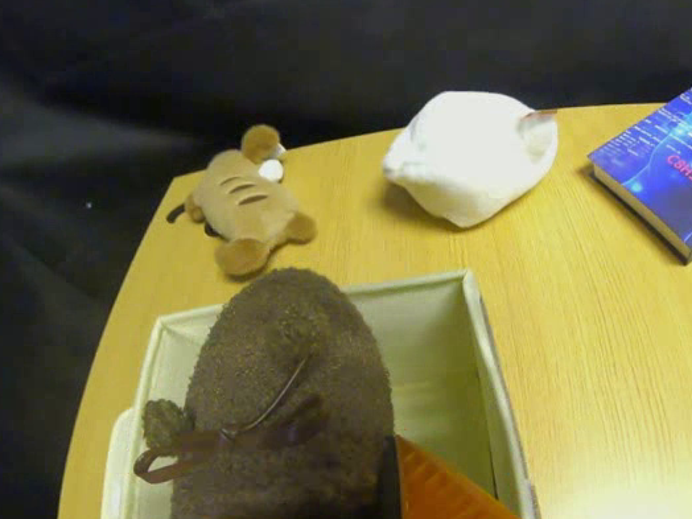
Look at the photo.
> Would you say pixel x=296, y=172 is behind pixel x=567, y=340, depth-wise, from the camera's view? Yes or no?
Yes
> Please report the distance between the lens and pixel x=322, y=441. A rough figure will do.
0.12m
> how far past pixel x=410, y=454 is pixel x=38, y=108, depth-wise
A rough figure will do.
0.49m
